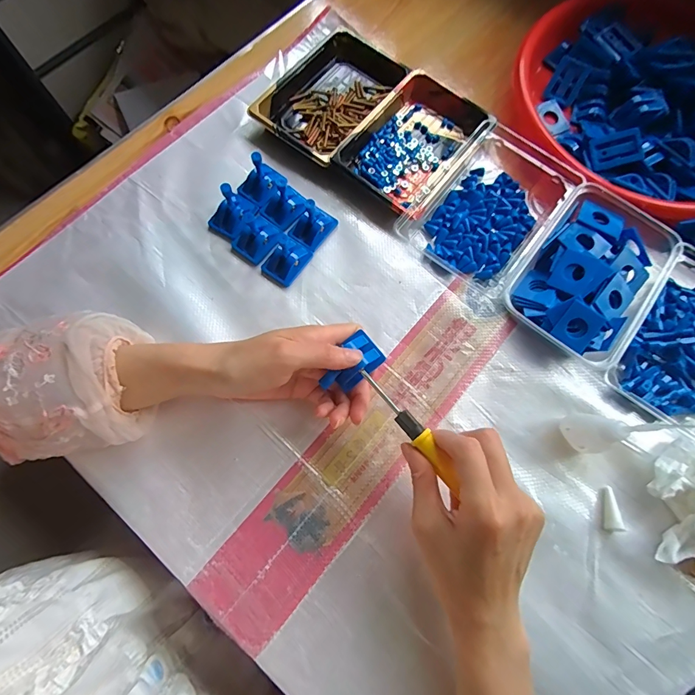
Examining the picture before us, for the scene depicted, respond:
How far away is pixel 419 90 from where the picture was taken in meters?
0.447

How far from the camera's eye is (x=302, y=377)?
0.335m

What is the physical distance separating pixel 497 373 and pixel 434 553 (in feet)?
0.577

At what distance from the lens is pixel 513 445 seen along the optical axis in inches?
13.72

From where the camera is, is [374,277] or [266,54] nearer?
[374,277]

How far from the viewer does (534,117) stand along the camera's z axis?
438 millimetres

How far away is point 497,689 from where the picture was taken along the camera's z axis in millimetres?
246

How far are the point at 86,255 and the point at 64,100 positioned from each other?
941 mm

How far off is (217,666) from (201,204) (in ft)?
1.487

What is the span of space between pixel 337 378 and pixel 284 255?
0.137 m

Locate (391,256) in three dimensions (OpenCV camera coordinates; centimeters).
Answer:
(4.5, -9.2, 39.9)

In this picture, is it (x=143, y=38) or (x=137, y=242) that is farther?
(x=143, y=38)

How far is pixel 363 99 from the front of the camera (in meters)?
0.450

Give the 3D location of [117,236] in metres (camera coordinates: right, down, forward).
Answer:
(-0.226, -0.109, 0.386)

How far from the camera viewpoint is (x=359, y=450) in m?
0.340

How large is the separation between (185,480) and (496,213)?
1.290ft

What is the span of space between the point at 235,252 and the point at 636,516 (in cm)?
43.8

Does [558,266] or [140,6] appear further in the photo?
[140,6]

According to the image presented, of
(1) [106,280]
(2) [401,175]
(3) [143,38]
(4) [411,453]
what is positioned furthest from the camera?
(3) [143,38]

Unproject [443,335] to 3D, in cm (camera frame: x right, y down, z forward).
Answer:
(9.2, -1.2, 37.4)

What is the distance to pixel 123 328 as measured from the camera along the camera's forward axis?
1.072 feet

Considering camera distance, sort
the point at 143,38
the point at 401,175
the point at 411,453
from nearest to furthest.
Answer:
the point at 411,453
the point at 401,175
the point at 143,38

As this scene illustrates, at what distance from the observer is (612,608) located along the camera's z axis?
0.310 metres
